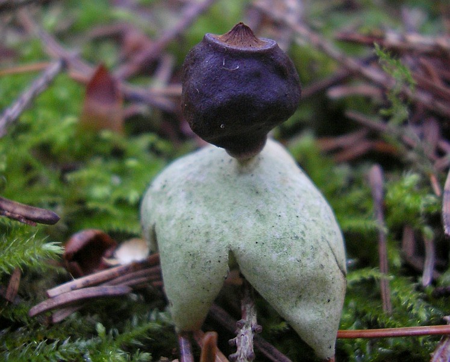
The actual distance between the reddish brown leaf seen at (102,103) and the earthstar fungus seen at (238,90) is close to 4 centimeters.
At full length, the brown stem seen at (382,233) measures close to 2 centimeters.
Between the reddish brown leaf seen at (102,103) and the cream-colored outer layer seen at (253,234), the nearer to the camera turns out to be the cream-colored outer layer.
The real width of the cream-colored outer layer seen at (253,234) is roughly 2 centimeters.
